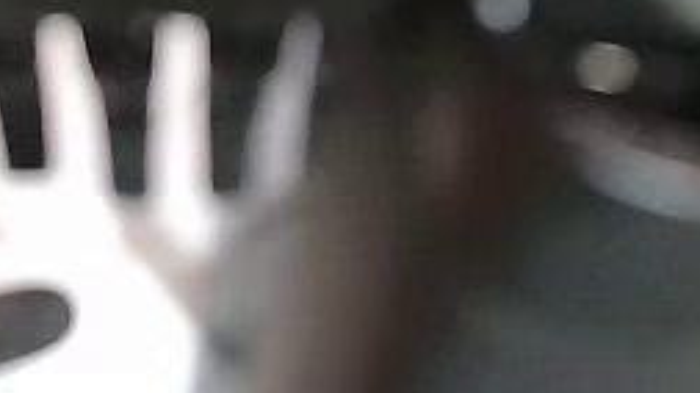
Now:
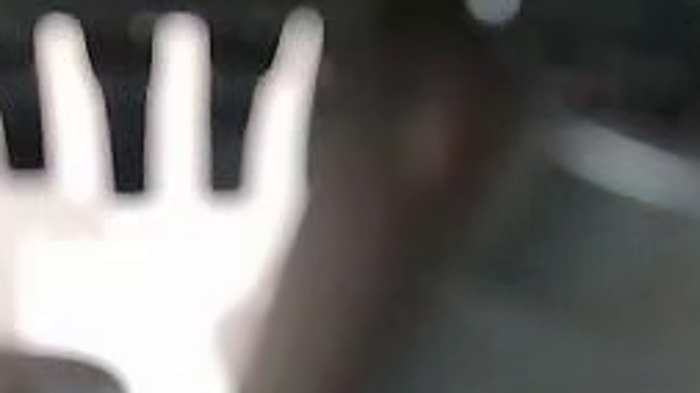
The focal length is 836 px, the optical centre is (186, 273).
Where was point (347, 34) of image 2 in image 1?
on the gripper
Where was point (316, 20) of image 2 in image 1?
on the gripper
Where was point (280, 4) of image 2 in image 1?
on the gripper
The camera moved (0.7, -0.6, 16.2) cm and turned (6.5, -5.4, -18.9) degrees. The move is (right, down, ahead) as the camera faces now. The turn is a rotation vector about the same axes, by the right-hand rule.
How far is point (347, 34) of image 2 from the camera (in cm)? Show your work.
In image 1: it moves with the camera, so can't triangulate
Depth by eye ~ 6.7 cm
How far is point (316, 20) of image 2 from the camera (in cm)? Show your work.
In image 1: it moves with the camera, so can't triangulate
Depth by eye ~ 6.8 cm
